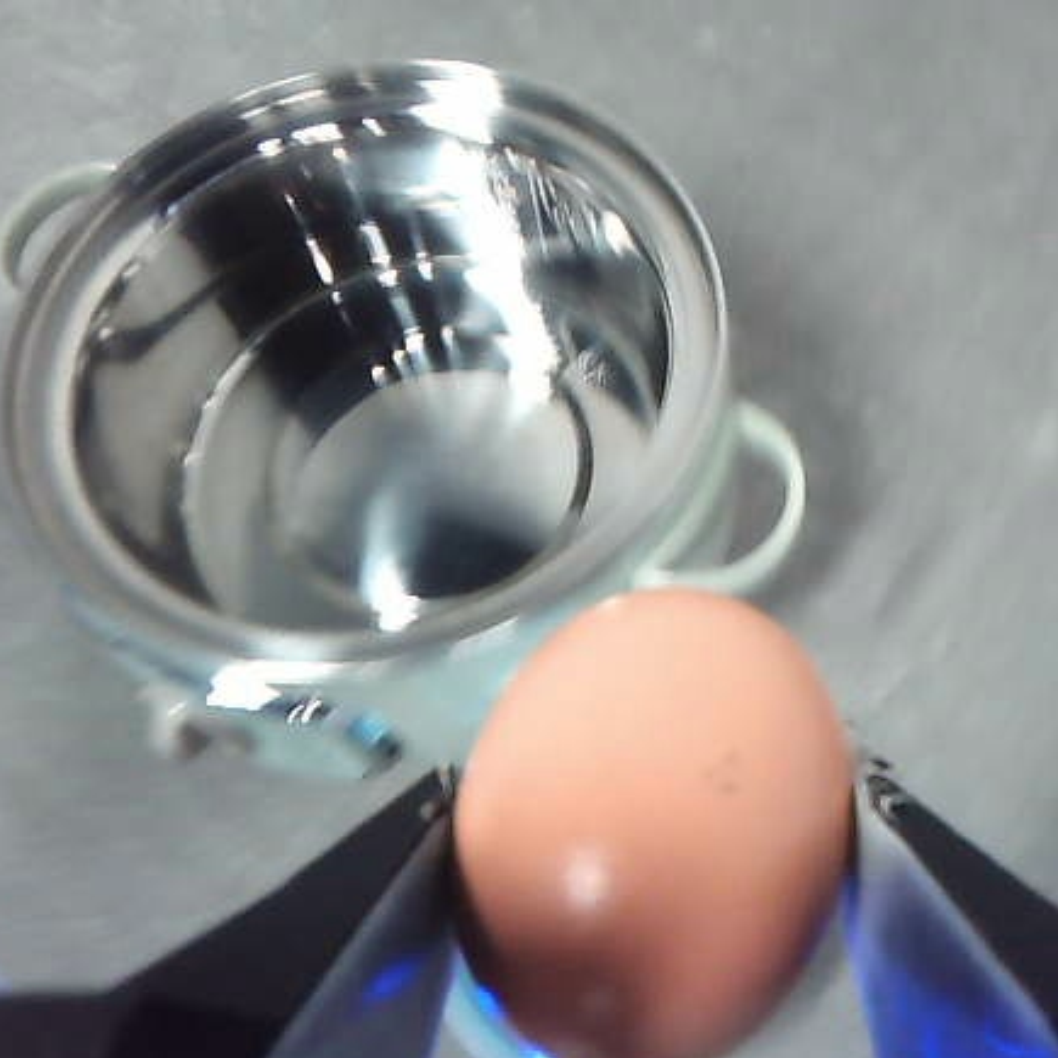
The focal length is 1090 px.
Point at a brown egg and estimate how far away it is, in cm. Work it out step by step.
Position in the image: (653, 801)
Opposite edges: (544, 1046), (760, 613)
Apparent size = √((760 - 544)² + (1046 - 613)²) = 484 px
Real size ≈ 5.0 cm
Depth = focal length × real size / apparent size = 1090 × 5.0 / 484 = 11.3 cm
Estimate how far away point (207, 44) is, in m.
0.59
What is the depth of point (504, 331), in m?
0.46
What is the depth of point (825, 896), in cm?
11.2
